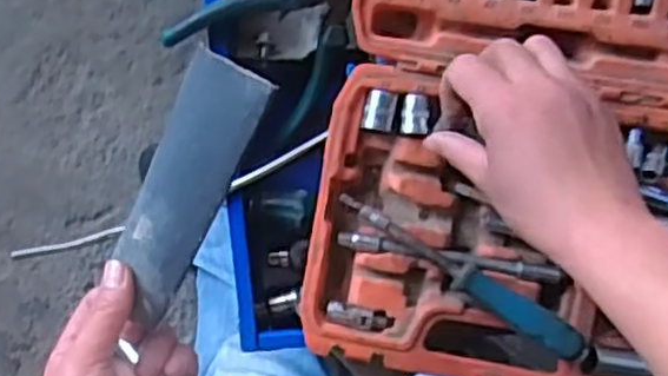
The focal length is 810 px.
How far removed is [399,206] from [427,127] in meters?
0.06

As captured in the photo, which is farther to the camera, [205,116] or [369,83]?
[369,83]

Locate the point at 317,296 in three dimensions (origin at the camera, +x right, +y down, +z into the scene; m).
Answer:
(-0.012, 0.071, 0.537)

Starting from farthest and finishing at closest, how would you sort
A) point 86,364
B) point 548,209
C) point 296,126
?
point 296,126
point 548,209
point 86,364

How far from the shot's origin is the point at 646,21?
51.5 centimetres

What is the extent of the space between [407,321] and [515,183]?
140mm

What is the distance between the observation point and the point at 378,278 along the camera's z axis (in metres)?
0.54

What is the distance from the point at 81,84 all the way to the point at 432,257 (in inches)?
33.54

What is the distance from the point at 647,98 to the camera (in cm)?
52.5

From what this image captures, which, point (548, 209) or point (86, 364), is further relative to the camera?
point (548, 209)

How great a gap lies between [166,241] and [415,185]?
0.628 ft

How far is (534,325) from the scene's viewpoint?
516 millimetres

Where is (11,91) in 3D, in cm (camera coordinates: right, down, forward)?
(-51.0, -15.4, 122.4)

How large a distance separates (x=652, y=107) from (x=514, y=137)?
0.415 feet

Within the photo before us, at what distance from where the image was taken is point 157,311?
407 mm

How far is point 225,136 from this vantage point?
384 millimetres

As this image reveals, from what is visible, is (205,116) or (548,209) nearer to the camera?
(205,116)

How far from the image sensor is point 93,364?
0.37 m

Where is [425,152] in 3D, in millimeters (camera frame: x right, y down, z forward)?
(55, -22, 529)

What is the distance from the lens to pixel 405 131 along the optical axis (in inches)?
20.75

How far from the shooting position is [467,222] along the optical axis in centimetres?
54.7

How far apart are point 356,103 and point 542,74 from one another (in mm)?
117

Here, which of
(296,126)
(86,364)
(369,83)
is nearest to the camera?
(86,364)
